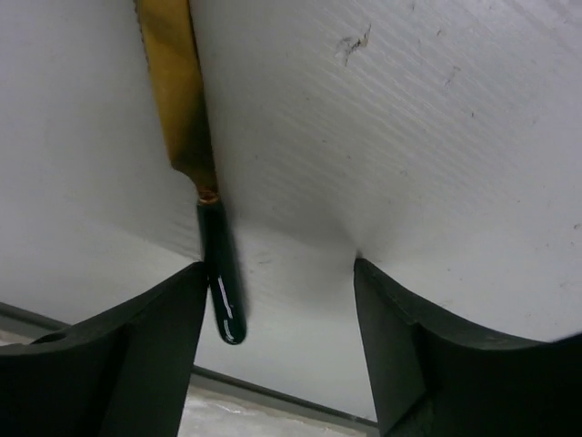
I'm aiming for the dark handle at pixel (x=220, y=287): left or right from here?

Pretty sure it's left.

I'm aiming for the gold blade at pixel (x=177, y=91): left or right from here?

Pretty sure it's left.

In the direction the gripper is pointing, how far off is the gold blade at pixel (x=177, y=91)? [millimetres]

I'd say 13 millimetres.

